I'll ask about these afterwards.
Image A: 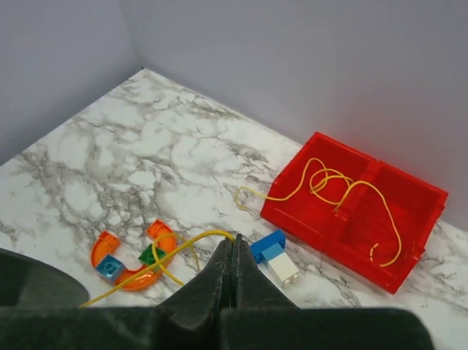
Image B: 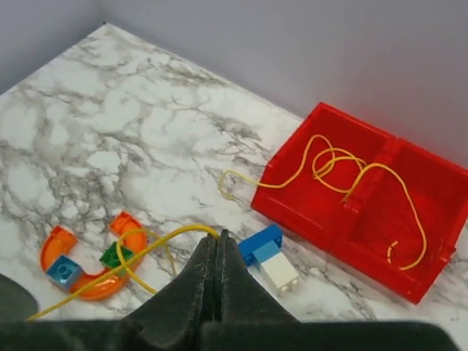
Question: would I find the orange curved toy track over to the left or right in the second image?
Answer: left

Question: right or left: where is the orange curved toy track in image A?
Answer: left

